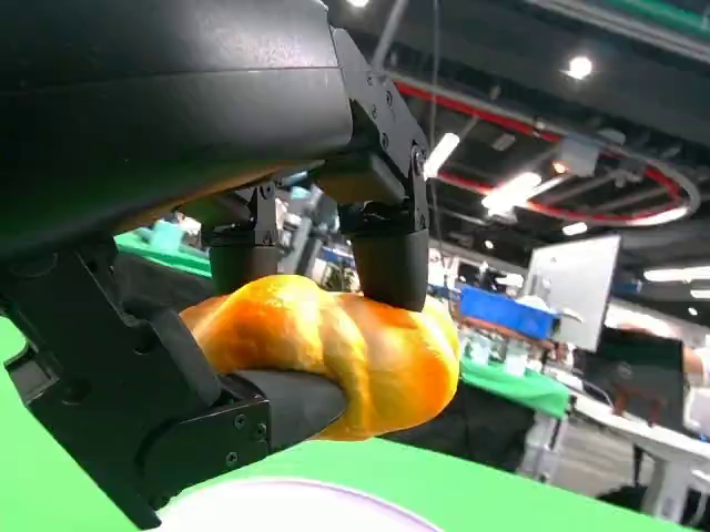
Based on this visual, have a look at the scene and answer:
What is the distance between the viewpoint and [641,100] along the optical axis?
333.7 cm

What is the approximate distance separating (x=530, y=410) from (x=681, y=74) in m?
3.276

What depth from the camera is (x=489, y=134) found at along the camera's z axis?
504.7cm

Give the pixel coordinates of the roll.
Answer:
(332, 354)

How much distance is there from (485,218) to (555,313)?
503.6 centimetres

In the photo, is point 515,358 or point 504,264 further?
point 504,264

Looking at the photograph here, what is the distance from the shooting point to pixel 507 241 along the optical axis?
592.7 centimetres

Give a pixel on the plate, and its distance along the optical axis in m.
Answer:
(290, 503), 0.288 m

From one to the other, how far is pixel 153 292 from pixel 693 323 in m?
6.269

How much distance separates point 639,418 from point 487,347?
0.480 metres

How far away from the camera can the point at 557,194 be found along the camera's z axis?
5.371m

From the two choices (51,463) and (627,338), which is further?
(627,338)

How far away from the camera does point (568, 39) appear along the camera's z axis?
3.066 meters

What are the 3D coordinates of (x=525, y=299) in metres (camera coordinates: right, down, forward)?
(0.400, 0.079, 1.064)

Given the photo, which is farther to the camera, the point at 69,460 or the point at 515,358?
the point at 515,358

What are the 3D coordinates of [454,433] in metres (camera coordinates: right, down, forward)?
(0.204, 0.366, 0.954)

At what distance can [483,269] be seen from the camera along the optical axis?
5761mm

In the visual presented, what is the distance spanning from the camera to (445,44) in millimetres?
3485

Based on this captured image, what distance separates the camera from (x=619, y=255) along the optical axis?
1224 mm
